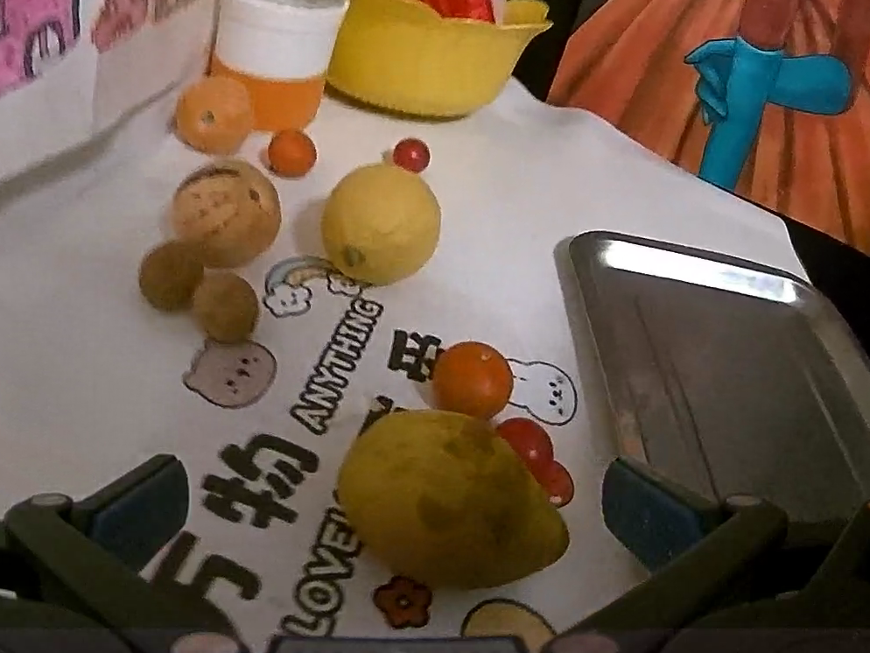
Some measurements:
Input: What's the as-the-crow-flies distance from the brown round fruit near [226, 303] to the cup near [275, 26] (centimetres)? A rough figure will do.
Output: 20cm
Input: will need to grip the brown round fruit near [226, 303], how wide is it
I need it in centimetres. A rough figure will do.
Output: 3cm
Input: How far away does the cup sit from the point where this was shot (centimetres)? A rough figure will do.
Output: 36cm
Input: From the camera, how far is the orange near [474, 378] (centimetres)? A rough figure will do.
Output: 25cm
